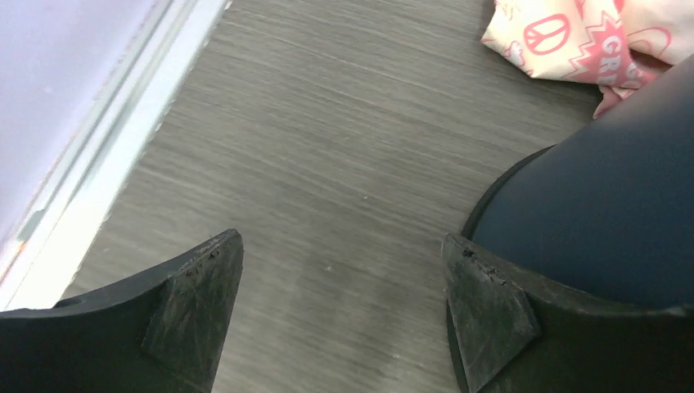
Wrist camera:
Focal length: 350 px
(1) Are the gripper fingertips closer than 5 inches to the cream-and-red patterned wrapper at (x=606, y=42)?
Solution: No.
